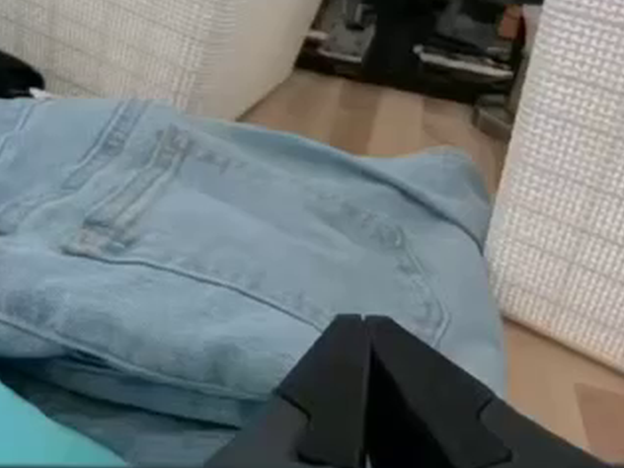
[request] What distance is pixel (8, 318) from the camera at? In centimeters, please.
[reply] 20.5
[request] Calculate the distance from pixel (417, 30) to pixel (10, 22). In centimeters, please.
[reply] 44.0
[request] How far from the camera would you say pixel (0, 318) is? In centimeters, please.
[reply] 20.6
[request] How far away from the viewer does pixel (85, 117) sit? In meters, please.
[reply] 0.302
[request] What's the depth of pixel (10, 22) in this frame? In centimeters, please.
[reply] 46.8
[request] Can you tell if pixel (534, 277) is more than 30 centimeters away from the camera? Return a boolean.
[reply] True
